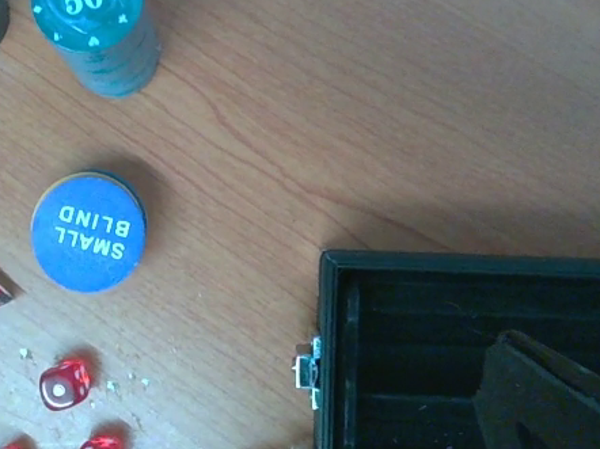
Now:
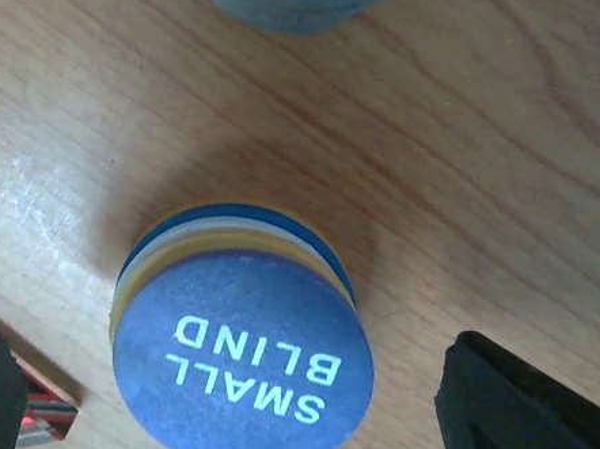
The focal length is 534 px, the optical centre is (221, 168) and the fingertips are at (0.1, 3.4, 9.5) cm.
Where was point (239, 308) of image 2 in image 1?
[86, 201]
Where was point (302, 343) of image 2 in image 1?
[113, 216]
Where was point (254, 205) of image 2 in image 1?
[101, 172]
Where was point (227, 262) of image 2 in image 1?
[81, 180]
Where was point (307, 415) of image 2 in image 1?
[117, 254]
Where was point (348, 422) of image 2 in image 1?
[135, 257]
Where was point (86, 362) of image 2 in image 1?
[19, 269]
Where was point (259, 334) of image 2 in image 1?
[95, 213]
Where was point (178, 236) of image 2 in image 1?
[64, 179]
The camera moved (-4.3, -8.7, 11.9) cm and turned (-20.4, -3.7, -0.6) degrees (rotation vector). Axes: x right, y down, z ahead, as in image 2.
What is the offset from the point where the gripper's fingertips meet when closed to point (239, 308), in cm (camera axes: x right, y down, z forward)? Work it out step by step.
In image 1: (86, 201)
Lens distortion: small
Corrected for the turn = (86, 201) rotated by (20.4, 3.7, 0.6) degrees = (118, 6)
Shift in y = 6 − 308 = -302 px
Pixels from centre = 6 − 168 = -162 px
Depth = (focal length × move down − pixels from centre × move ahead) / shift = (534 × (-8.7) − (-162) × 11.9) / (-302) = (-4645.8 − (-1927.8)) / (-302) = -2718 / (-302) = 9.0 cm
Right of the camera = (x − centre x) × depth / focal length = (239 − 221) × 9.0 / 534 = 0.3 cm
Down from the camera = (y − centre y) × depth / focal length = (308 − 168) × 9.0 / 534 = 2.4 cm
From the fingertips = (right, down, depth) − fingertips = (0.3, 2.4, 9.0) − (0.1, 3.4, 9.5) = (0.2, -1.0, -0.5) cm
Between the fingers? maybe
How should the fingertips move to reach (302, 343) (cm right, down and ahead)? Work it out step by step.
In image 1: (113, 216)
Lens distortion: small
Corrected for the turn = (113, 216) rotated by (20.4, 3.7, 0.6) degrees = (146, 22)
Shift in y = 22 − 343 = -321 px
Pixels from centre = 22 − 168 = -146 px
Depth = (focal length × move down − pixels from centre × move ahead) / shift = (534 × (-8.7) − (-146) × 11.9) / (-321) = (-4645.8 − (-1737.4)) / (-321) = -2908.4 / (-321) = 9.1 cm
Right of the camera = (x − centre x) × depth / focal length = (302 − 221) × 9.1 / 534 = 1.4 cm
Down from the camera = (y − centre y) × depth / focal length = (343 − 168) × 9.1 / 534 = 3.0 cm
From the fingertips = (right, down, depth) − fingertips = (1.4, 3.0, 9.1) − (0.1, 3.4, 9.5) = (1.3, -0.4, -0.4) cm
Between the fingers? yes
